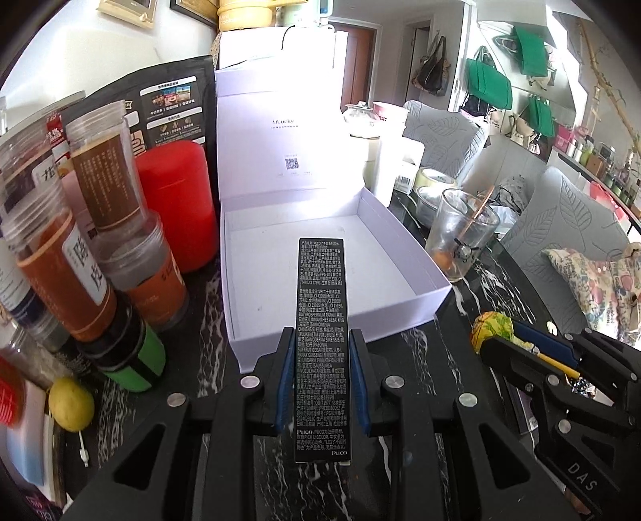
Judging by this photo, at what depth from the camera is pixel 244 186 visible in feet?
1.06

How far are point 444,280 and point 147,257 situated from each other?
29.3 centimetres

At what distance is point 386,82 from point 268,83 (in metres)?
3.24

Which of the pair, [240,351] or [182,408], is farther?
[240,351]

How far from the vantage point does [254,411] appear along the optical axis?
69 mm

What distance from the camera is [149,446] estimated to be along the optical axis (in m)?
0.04

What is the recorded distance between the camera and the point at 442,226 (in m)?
0.27

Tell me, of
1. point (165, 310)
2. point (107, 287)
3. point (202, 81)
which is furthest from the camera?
point (202, 81)

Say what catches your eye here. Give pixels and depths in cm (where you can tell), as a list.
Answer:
- long black carton (323, 341): 11.1 cm
- lemon (70, 405)
- open white box (274, 267): 30.8 cm
- black pouch (168, 108): 24.0 cm
- red canister (176, 200): 22.0 cm

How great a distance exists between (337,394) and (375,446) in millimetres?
125

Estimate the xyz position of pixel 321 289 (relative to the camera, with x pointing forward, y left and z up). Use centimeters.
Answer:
(12.4, -0.1, -0.9)

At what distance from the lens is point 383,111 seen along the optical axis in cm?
45.1

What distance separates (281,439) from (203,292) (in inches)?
7.44

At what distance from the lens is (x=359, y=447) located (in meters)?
0.17

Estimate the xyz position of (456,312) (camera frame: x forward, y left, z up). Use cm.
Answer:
(27.9, -17.6, -5.2)

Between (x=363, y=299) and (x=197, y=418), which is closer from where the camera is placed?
(x=197, y=418)

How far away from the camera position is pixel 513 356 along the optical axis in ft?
0.30

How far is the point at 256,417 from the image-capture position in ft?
0.22
